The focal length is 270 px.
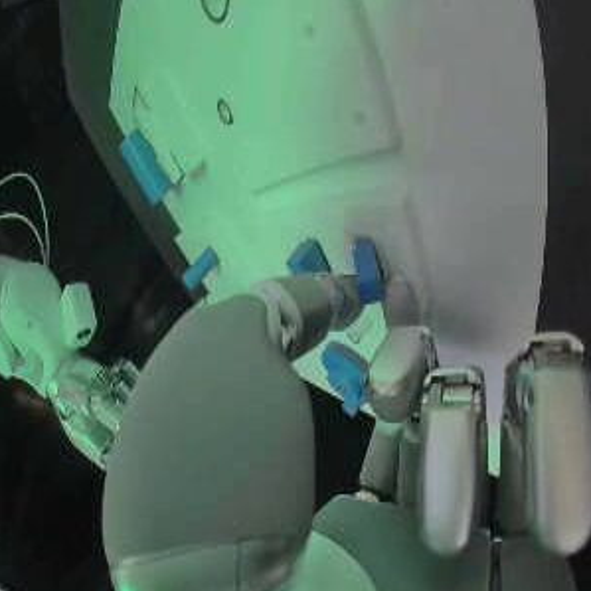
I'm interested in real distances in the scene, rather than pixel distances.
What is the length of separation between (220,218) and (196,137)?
0.063 m

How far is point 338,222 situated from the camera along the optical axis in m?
0.140

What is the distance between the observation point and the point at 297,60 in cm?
9.8

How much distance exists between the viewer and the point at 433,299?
0.126 metres

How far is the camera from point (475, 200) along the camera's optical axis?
0.085 m

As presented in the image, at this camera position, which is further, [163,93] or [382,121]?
[163,93]

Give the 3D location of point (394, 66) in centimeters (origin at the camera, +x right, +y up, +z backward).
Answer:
(3.1, 6.6, -8.0)

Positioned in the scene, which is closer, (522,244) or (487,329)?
(522,244)

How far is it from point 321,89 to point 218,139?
0.090 meters

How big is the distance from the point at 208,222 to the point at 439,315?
8.40 inches

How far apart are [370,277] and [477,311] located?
0.055 metres

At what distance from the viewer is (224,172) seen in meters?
0.185

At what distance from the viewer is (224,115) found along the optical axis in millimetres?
149

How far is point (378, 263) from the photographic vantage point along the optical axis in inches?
5.23

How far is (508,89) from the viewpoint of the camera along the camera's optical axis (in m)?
0.058

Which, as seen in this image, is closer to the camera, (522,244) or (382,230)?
(522,244)

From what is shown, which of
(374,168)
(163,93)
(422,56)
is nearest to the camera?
(422,56)

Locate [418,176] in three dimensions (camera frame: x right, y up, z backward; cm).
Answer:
(4.7, 3.9, -9.8)

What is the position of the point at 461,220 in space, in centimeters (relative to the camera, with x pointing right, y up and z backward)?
(6.5, 2.6, -9.4)

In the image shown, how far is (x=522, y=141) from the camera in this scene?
0.205 ft

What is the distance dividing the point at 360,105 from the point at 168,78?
0.146 metres

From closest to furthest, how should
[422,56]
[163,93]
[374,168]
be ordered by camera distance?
[422,56]
[374,168]
[163,93]

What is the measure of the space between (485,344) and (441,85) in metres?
0.103
